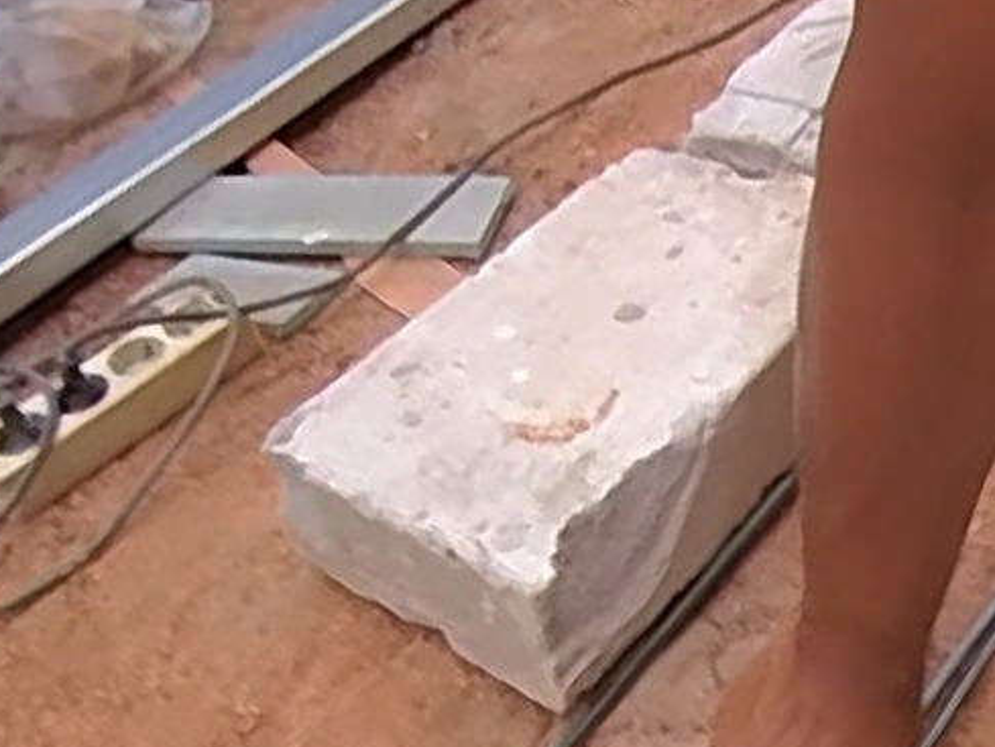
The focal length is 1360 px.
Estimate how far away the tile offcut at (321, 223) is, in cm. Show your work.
Opposite edges: (156, 218), (503, 215)
Physical size ≈ 27.3 cm
Apparent size = √((503 − 156)² + (218 − 215)²) = 347 px
Depth = focal length × physical size ÷ apparent size = 1360 × 27.3 ÷ 347 = 107.0 cm
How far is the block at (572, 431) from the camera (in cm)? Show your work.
Opposite edges: (379, 606), (808, 177)
Physical size ≈ 35.4 cm
Apparent size = √((808 − 379)² + (606 − 177)²) = 607 px
Depth = focal length × physical size ÷ apparent size = 1360 × 35.4 ÷ 607 = 79.3 cm
